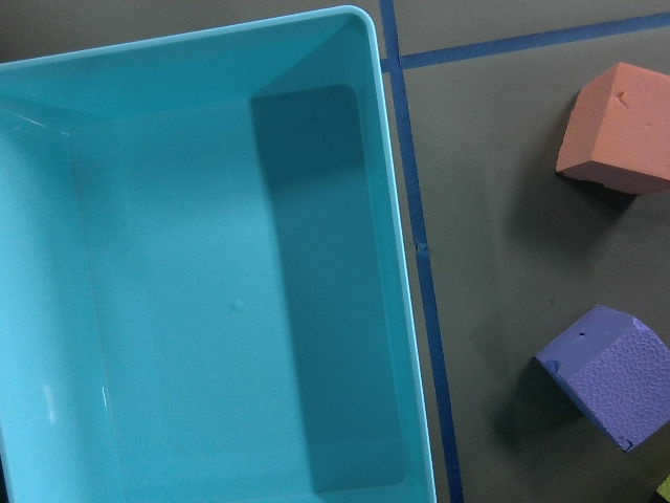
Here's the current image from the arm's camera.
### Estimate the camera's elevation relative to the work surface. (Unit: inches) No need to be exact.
14 inches.

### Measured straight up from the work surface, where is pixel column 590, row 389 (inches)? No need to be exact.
2 inches.

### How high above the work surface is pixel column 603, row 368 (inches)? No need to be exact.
2 inches.

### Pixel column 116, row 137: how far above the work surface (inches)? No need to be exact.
0 inches.

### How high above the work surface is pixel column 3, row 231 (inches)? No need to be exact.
3 inches.

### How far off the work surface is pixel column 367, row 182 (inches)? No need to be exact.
0 inches.

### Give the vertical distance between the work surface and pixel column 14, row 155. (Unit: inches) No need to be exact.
2 inches.

